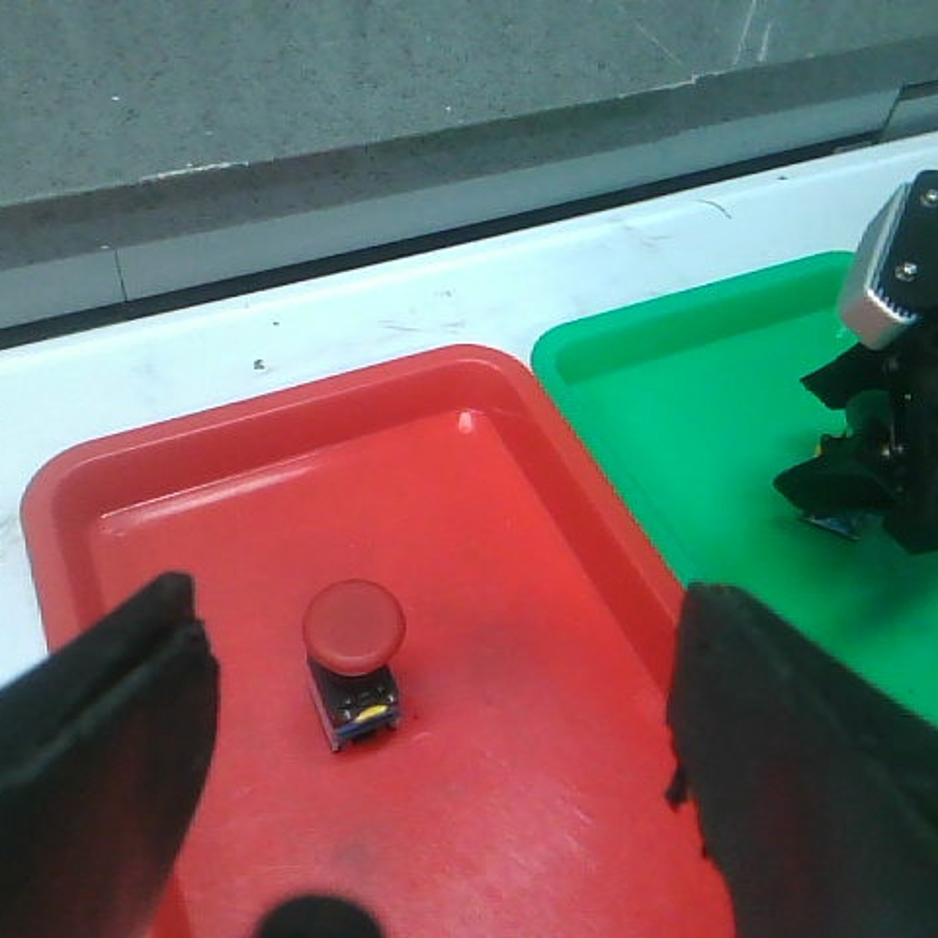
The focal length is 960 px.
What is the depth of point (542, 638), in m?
0.44
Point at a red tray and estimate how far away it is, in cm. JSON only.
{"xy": [430, 477], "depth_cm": 49.9}
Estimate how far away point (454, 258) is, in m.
0.63
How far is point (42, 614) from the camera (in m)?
0.40
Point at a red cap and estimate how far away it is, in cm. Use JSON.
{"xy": [352, 620], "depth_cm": 35.6}
